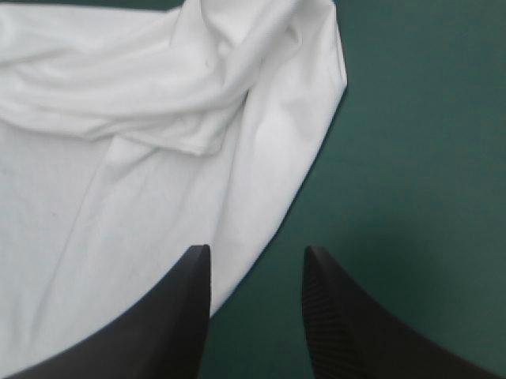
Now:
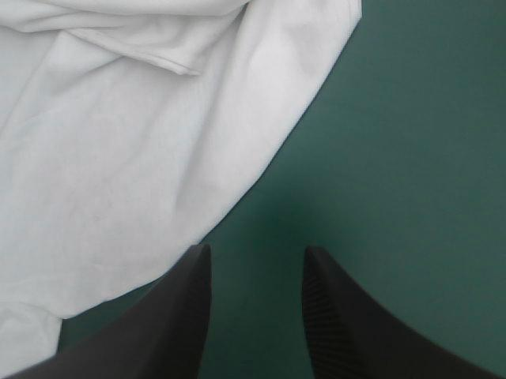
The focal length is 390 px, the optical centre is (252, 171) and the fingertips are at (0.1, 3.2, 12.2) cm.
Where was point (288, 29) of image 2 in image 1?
[284, 106]
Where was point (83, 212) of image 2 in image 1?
[139, 273]
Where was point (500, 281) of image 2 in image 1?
out of view
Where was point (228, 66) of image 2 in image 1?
[237, 143]
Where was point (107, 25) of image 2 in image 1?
[145, 126]
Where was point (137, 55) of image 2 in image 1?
[167, 145]
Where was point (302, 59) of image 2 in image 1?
[299, 128]
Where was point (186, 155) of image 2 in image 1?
[214, 219]
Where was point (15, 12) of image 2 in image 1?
[81, 127]
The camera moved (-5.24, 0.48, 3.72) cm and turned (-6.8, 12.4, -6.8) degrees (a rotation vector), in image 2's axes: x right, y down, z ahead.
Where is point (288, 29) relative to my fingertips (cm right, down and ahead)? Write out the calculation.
Same point in image 1: (284, 106)
Lens distortion: small
Corrected for the turn = (284, 106) rotated by (6.8, -12.4, 6.8) degrees = (210, 56)
Disparity in x = 210 - 288 = -78 px
Pixels from centre = 210 - 252 = -42 px
Depth = (focal length · move right - pixels from centre · move ahead) / disparity = (390 · (-5.24) - (-42) · 3.72) / (-78) = (-2043.6 - (-156.24)) / (-78) = -1887.36 / (-78) = 24.2 cm
Right of the camera = (x - centre x) · depth / focal length = (288 - 252) · 24.2 / 390 = 2.2 cm
Down from the camera = (y - centre y) · depth / focal length = (29 - 171) · 24.2 / 390 = -8.8 cm
Offset = (right, down, depth) - fingertips = (2.2, -8.8, 24.2) - (0.1, 3.2, 12.2) = (2.1, -12.0, 12.0) cm
Between the fingers? no
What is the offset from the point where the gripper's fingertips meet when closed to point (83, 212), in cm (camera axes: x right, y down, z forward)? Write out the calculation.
Same point in image 1: (139, 273)
Lens distortion: small
Corrected for the turn = (139, 273) rotated by (6.8, -12.4, 6.8) degrees = (34, 212)
Disparity in x = 34 - 83 = -49 px
Pixels from centre = 34 - 252 = -218 px
Depth = (focal length · move right - pixels from centre · move ahead) / disparity = (390 · (-5.24) - (-218) · 3.72) / (-49) = (-2043.6 - (-810.96)) / (-49) = -1232.64 / (-49) = 25.2 cm
Right of the camera = (x - centre x) · depth / focal length = (83 - 252) · 25.2 / 390 = -10.9 cm
Down from the camera = (y - centre y) · depth / focal length = (212 - 171) · 25.2 / 390 = 2.6 cm
Offset = (right, down, depth) - fingertips = (-10.9, 2.6, 25.2) - (0.1, 3.2, 12.2) = (-11.0, -0.6, 13.0) cm
Between the fingers? no
